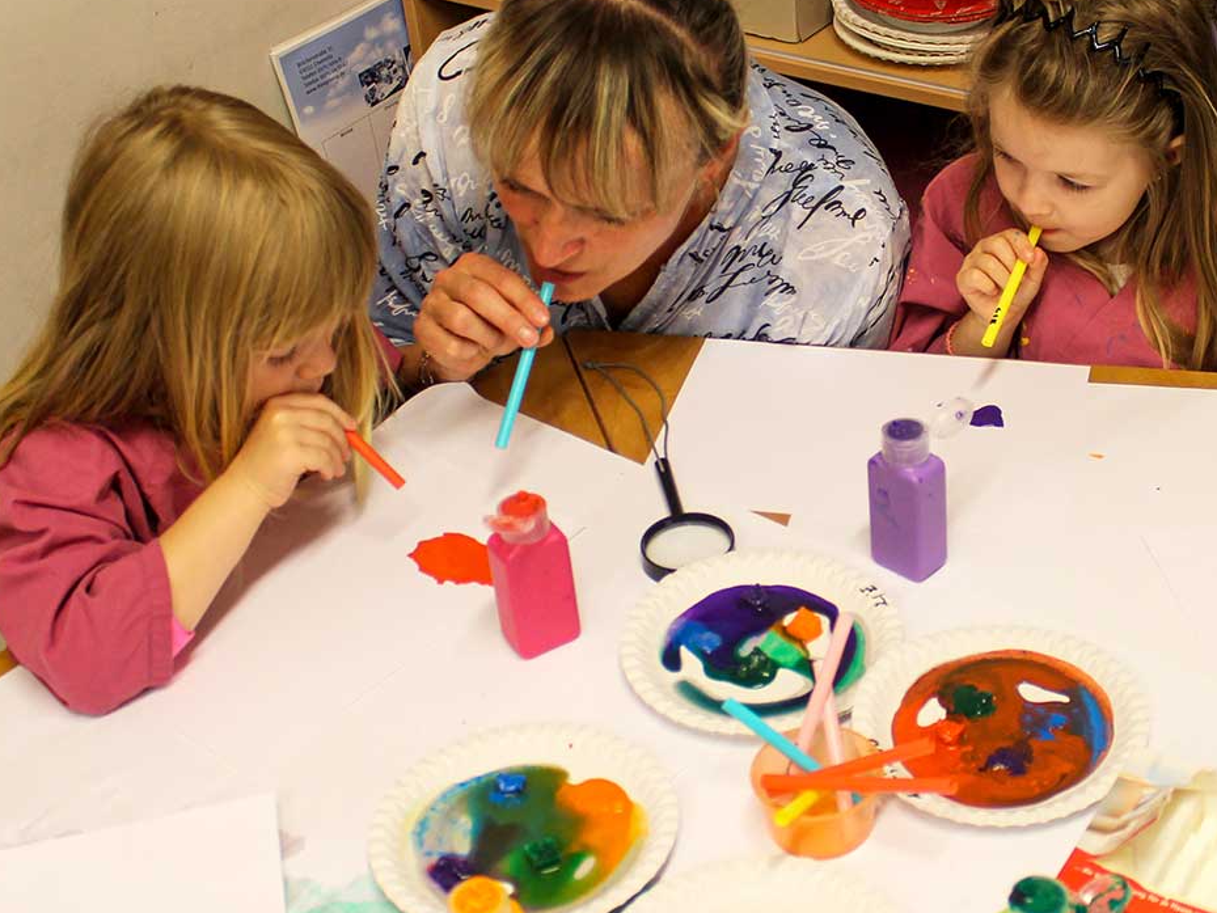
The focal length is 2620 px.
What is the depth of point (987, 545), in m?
1.69
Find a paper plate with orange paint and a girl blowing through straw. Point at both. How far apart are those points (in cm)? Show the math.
Paper plate with orange paint: pixel (1008, 721), depth ~ 152.9 cm
Girl blowing through straw: pixel (170, 388), depth ~ 169.6 cm
Gap across the image ~ 56.4 cm
Depth gap = 169.6 - 152.9 = 16.7 cm
Distance = sqrt(gap across the image**2 + depth gap**2) = sqrt(56.4**2 + 16.7**2) = 58.8 cm
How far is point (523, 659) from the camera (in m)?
1.62
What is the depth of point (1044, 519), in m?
1.72
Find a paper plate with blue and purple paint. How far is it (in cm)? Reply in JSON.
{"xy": [527, 823], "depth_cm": 148.3}
